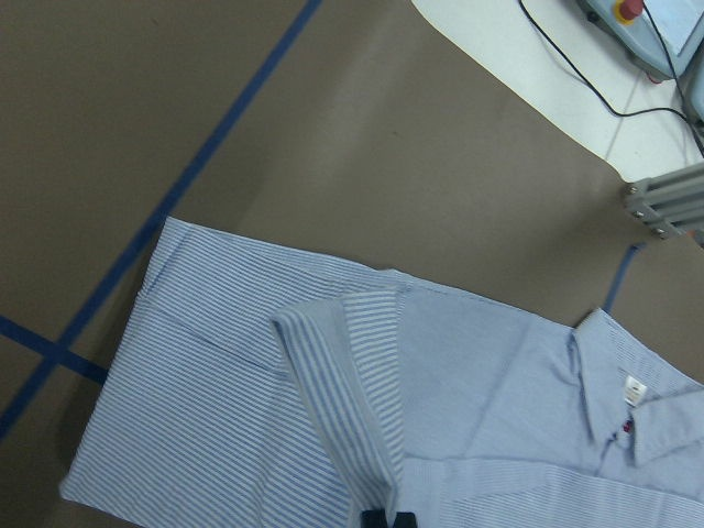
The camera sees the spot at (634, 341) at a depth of 51.0 centimeters.
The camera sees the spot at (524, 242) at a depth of 48.2 centimeters.
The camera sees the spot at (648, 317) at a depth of 52.6 centimeters.
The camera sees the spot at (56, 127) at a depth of 35.2 centimeters.
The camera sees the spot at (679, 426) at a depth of 51.2 centimeters.
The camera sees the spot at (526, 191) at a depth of 49.2 centimeters.
